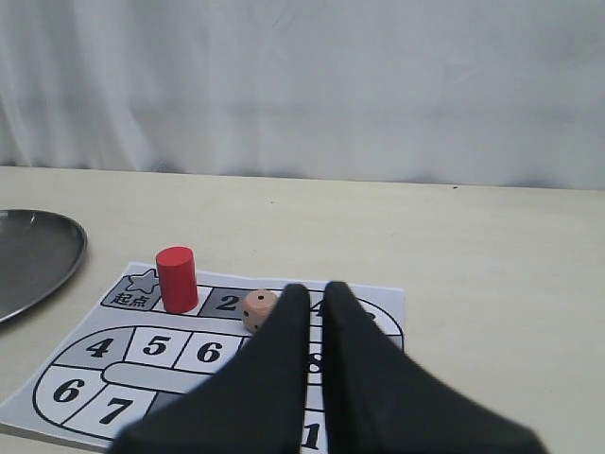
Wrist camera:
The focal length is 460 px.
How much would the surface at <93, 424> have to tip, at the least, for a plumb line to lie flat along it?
about 88 deg
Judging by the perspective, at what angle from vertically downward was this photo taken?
about 61 deg
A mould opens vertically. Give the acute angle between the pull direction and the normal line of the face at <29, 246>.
about 2 deg
